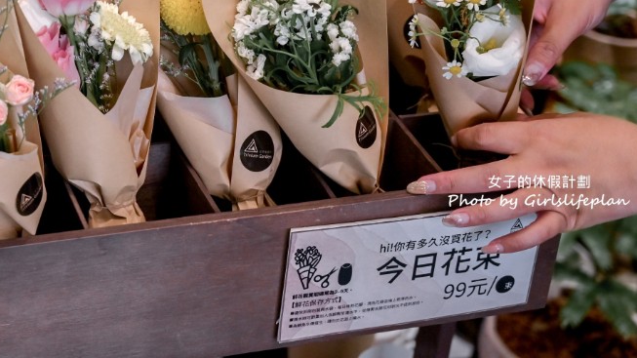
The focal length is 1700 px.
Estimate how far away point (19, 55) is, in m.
1.249
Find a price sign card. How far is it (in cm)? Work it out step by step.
Pixel: (395, 274)
Edges: (284, 289), (535, 259)
Size in the image = sqrt((535 - 284)^2 + (289 - 259)^2) = 253 px
True size: about 19.5 cm
Depth = focal length * true size / size in the image = 1700 * 19.5 / 253 = 131.0 cm
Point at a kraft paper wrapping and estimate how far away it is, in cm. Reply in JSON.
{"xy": [119, 129], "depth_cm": 128.9}
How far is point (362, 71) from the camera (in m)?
1.343
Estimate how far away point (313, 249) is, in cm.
128.1
